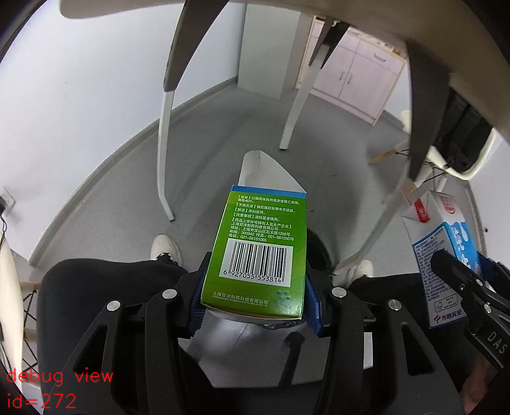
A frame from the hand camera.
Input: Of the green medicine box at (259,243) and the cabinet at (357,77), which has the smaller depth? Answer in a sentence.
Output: Between the green medicine box at (259,243) and the cabinet at (357,77), the one more in the foreground is the green medicine box.
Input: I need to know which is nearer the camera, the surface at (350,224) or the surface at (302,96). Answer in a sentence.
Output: Looking at the surface at (350,224) and the surface at (302,96), the camera sits closer to the surface at (302,96).
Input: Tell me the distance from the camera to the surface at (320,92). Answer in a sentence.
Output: From the viewpoint of this photo, the surface at (320,92) is 57.0 inches away.
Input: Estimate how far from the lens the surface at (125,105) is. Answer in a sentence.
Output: The picture puts the surface at (125,105) at a depth of 27.8 inches.
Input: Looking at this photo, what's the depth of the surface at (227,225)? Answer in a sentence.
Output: The surface at (227,225) lies at roughly 4.0 inches from the camera.
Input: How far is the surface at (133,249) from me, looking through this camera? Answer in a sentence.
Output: The surface at (133,249) is at a depth of 25.3 inches.
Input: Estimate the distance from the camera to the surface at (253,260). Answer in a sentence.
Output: The surface at (253,260) appears at a camera distance of 3.5 inches.
